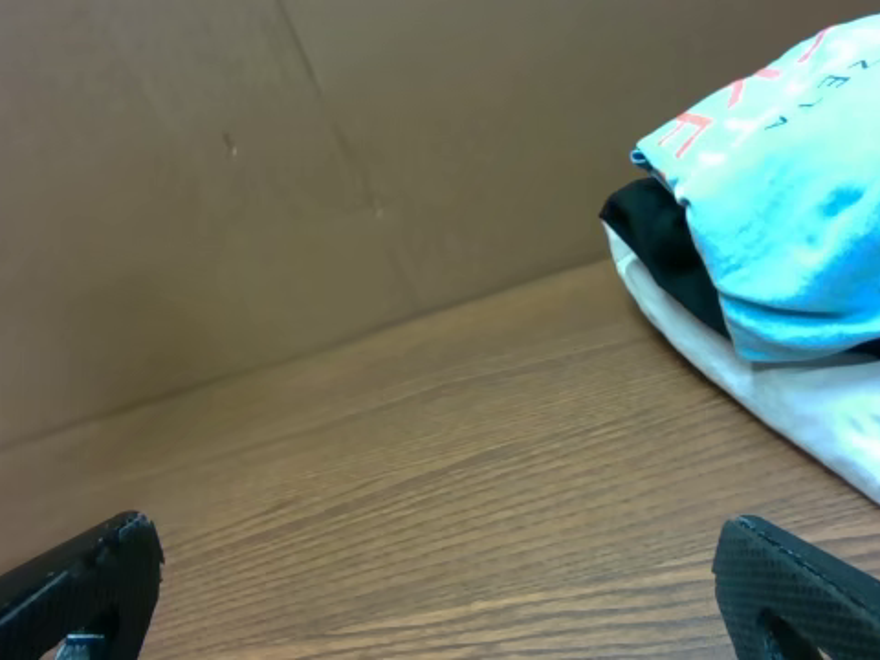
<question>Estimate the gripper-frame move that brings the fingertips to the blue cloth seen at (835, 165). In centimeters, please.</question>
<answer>17.6 cm to the right; 2.8 cm up; 19.8 cm forward</answer>
